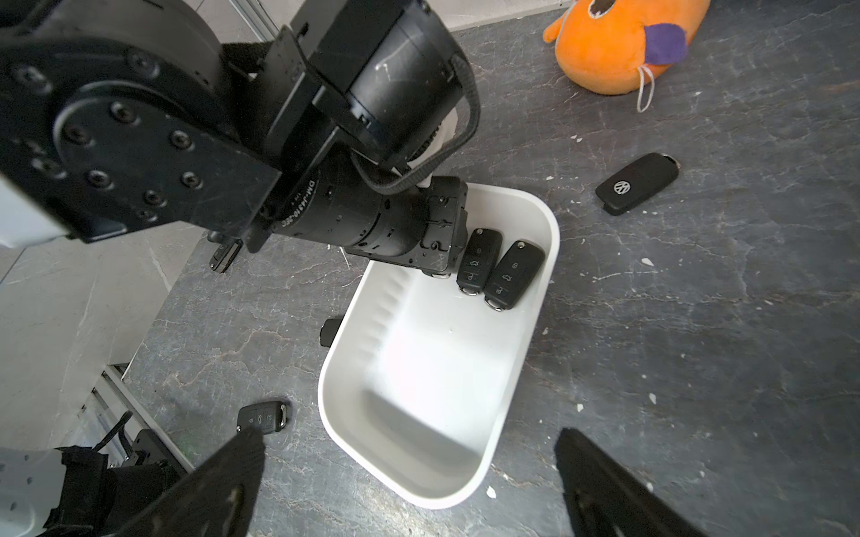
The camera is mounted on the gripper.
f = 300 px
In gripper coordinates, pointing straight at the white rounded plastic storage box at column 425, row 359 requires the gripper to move down.
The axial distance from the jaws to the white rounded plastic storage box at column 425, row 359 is 17.6 centimetres.
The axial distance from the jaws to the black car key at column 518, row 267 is 19.5 centimetres.
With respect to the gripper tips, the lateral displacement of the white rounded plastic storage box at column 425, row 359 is 1.0 centimetres right.
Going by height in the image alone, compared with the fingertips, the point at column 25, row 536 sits lower.
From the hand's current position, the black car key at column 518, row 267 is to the right.
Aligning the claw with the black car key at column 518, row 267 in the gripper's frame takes 9.7 centimetres right and 3.9 centimetres down.
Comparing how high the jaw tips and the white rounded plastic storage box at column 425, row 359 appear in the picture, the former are lower.
